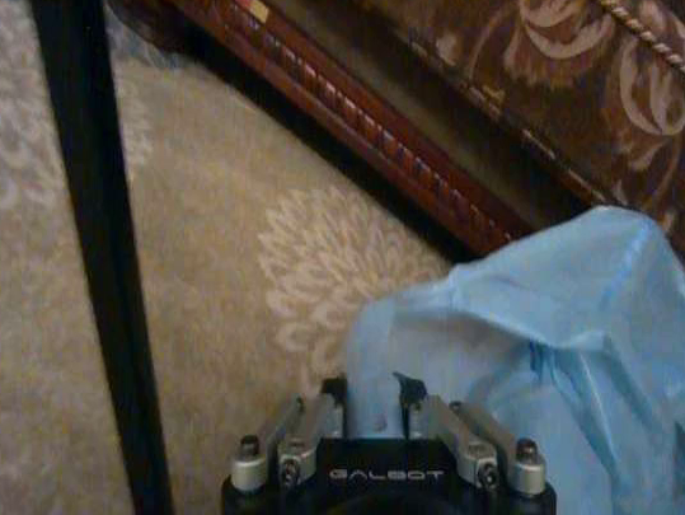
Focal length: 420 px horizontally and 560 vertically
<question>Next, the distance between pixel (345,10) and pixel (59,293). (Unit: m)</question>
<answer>0.498 m</answer>
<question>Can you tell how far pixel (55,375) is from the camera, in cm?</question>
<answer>35.9 cm</answer>
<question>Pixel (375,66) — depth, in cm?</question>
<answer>68.9 cm</answer>
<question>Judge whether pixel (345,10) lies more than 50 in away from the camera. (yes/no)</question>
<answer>No</answer>
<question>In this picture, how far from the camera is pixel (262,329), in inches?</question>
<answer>20.1 in</answer>
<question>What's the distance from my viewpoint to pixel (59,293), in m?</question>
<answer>0.403 m</answer>
